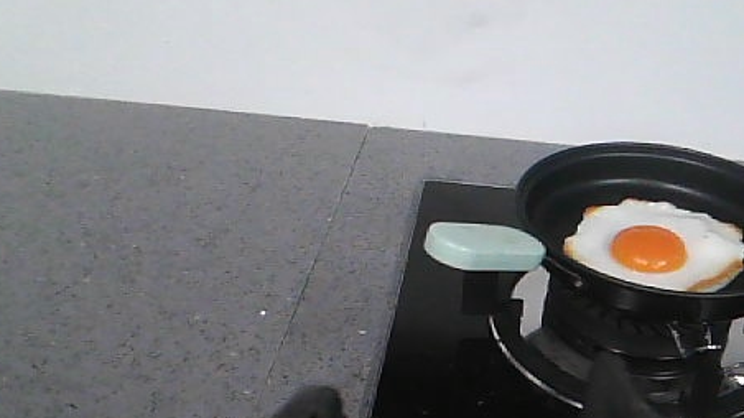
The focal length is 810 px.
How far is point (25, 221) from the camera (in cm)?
55.5
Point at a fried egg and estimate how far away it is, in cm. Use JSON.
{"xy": [649, 244], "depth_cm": 44.1}
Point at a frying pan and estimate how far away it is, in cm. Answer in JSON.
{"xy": [576, 178], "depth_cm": 50.1}
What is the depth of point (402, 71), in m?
0.69
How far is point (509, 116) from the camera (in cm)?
70.7
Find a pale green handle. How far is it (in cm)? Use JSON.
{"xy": [466, 247], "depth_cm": 34.8}
